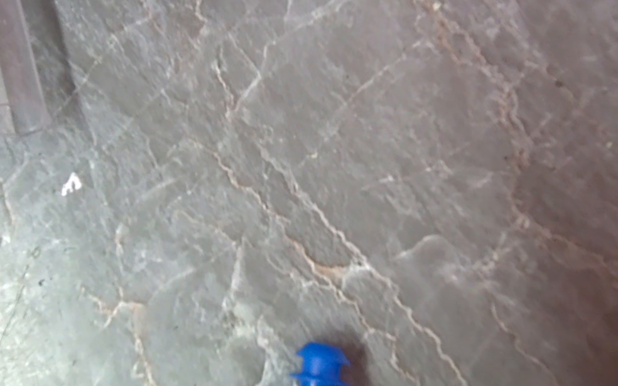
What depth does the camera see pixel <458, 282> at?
Estimated at 10.9 cm.
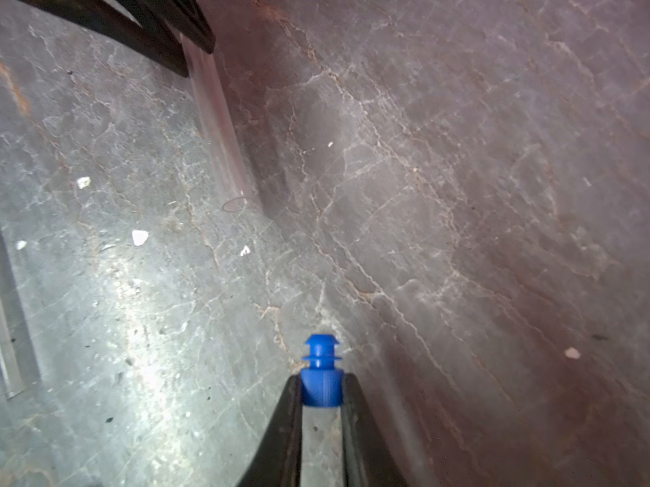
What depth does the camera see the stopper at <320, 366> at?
Estimated at 9.1 cm.
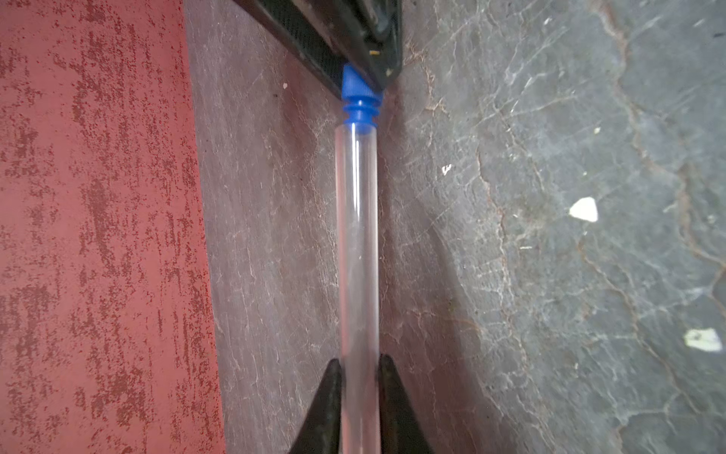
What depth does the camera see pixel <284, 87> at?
Estimated at 24.0 cm.
